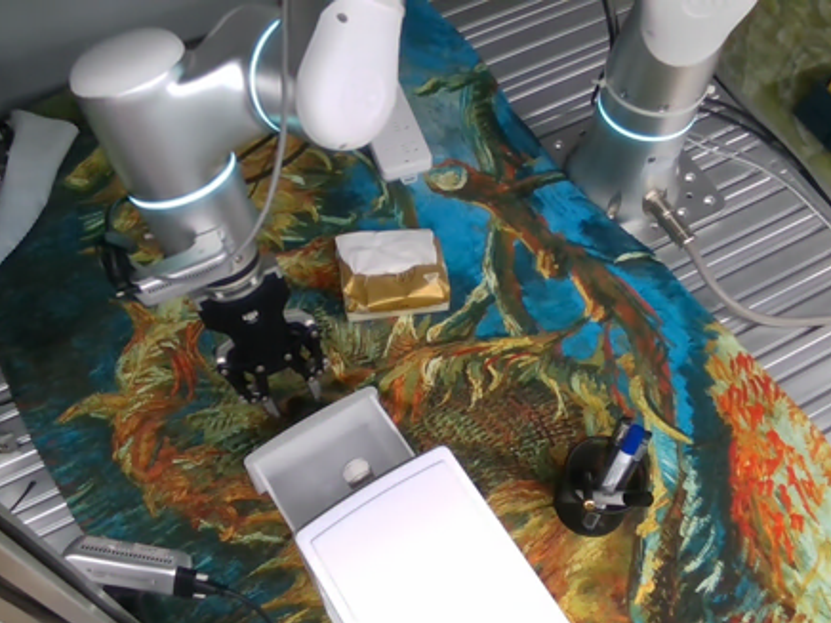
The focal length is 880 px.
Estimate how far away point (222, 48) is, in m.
0.710
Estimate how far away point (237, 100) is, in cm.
73.1
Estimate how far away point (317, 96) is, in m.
0.682
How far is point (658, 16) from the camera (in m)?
0.914
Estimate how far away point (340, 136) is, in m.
0.709
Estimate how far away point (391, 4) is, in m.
0.695
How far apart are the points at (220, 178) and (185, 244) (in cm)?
6.7
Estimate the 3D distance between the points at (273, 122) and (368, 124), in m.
0.085
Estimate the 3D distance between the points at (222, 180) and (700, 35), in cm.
52.7
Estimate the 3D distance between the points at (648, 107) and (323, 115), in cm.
49.6
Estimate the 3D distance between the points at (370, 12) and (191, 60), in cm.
14.8
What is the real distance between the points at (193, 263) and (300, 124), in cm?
18.1
